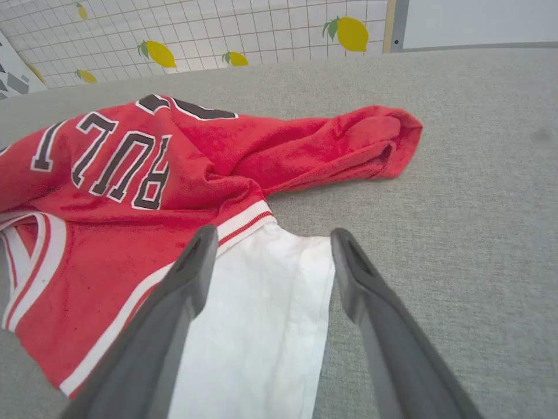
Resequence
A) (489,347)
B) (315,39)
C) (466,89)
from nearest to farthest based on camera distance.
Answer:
(489,347) < (466,89) < (315,39)

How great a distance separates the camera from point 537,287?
0.508 feet

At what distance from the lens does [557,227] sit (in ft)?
0.573

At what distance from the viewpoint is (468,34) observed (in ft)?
2.856

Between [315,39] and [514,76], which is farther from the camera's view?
[315,39]

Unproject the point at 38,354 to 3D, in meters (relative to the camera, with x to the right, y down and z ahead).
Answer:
(-0.152, 0.092, 0.169)

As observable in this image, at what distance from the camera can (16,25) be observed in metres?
0.873

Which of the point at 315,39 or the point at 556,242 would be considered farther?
the point at 315,39

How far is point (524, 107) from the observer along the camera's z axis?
0.801 ft

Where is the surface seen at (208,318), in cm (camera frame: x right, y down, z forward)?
(-4.1, 6.3, 16.5)

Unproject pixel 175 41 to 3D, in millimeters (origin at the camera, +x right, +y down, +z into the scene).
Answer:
(-313, -513, 847)

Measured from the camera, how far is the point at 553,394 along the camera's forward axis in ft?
0.419

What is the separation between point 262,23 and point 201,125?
2.380 feet

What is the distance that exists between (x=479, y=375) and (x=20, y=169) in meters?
0.310

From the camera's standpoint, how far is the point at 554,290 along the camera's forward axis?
15.3 centimetres

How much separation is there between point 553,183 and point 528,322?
0.105m

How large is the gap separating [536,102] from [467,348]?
231 millimetres

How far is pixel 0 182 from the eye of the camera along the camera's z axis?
197 millimetres

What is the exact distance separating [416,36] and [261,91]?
33.01 inches

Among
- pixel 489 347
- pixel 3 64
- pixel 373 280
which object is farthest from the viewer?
pixel 3 64

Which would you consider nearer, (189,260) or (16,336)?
(189,260)

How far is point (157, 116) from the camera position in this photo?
204mm

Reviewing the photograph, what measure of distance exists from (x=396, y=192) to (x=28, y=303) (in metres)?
0.270
